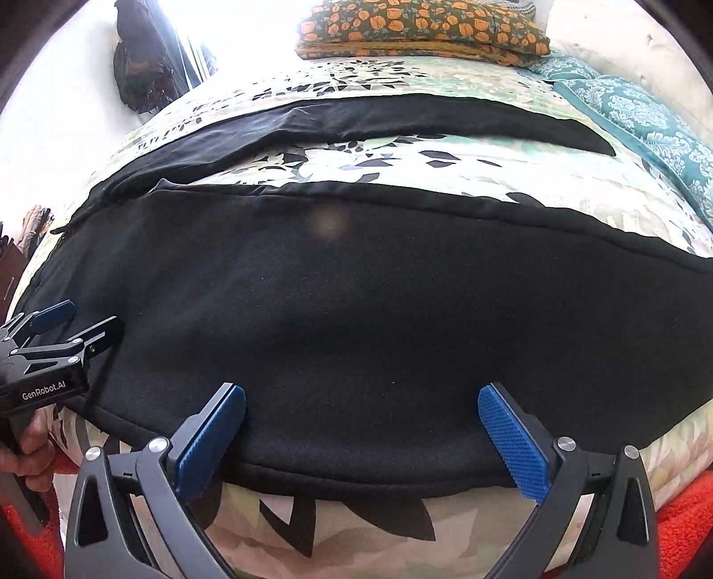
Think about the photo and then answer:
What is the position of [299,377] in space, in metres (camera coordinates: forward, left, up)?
(0.106, 0.025, -0.028)

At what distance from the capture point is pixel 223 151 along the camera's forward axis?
24.6 centimetres

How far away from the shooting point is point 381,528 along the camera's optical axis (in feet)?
0.26

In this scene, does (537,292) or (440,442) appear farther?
(537,292)

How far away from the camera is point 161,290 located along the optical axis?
0.14 meters

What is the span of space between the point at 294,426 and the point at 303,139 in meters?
0.27

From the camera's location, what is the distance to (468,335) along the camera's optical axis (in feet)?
0.36

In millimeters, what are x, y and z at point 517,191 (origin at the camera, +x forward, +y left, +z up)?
(172, -120, 88)

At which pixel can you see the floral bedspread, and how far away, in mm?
(490, 177), 185 mm

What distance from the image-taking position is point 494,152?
219 millimetres

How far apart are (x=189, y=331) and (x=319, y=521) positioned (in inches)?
4.25

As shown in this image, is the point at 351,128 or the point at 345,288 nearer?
the point at 345,288

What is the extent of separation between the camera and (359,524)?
0.08 metres

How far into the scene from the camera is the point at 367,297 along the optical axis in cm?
12.4

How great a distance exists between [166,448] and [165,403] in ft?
0.18

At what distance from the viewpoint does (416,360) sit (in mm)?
106

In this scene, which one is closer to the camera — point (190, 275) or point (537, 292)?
point (537, 292)

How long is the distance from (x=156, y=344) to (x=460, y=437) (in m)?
0.15

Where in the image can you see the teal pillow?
(646, 115)
